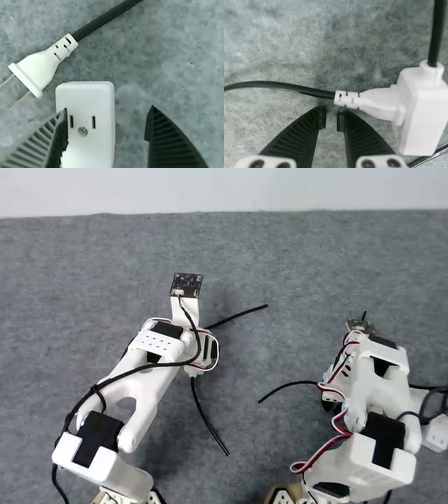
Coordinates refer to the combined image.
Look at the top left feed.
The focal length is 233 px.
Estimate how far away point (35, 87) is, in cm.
12.2
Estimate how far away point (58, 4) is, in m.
0.134
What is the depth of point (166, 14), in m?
0.141
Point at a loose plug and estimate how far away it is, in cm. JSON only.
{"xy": [38, 66], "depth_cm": 12.4}
